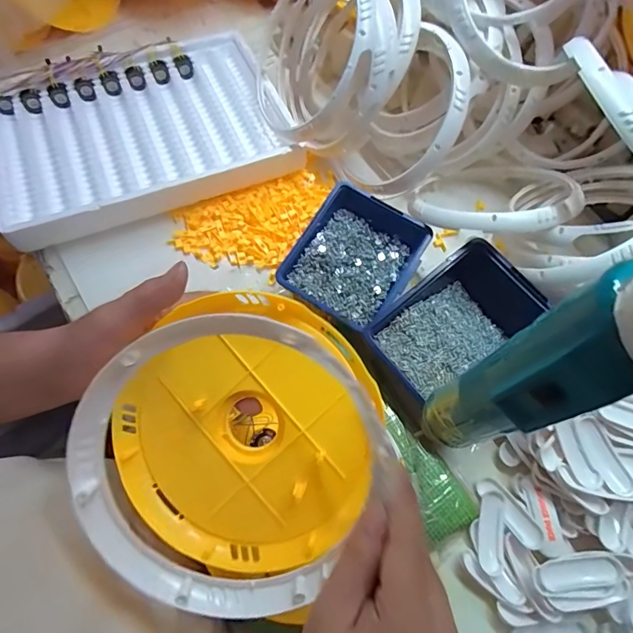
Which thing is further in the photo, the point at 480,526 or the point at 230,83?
the point at 230,83

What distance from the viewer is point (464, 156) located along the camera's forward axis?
511mm

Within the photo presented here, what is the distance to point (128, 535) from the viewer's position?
260mm

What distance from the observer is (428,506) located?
0.40 meters

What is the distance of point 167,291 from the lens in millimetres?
258

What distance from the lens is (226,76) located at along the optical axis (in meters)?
0.63

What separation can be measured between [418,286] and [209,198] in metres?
0.27

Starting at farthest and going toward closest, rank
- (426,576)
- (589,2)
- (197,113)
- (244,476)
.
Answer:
1. (197,113)
2. (589,2)
3. (244,476)
4. (426,576)

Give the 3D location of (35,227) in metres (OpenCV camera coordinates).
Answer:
(-0.288, -0.092, 0.434)

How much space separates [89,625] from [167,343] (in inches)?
6.71

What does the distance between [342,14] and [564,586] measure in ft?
2.24

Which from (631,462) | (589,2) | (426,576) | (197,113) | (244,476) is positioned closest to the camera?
(426,576)

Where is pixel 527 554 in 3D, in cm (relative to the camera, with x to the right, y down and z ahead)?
(19.3, 21.6, 38.6)

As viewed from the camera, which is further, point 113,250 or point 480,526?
point 113,250

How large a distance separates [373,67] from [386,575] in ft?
1.44

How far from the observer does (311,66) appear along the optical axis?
1.902 feet

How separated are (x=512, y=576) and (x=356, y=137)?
47.1 centimetres

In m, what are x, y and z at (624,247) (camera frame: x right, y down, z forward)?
(0.276, -0.062, 0.379)

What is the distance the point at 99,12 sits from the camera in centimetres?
64.9

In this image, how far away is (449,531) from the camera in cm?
39.2

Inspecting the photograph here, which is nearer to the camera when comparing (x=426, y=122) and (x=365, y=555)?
(x=365, y=555)

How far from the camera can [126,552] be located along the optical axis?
25.6cm

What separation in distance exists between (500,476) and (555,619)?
11.9 centimetres
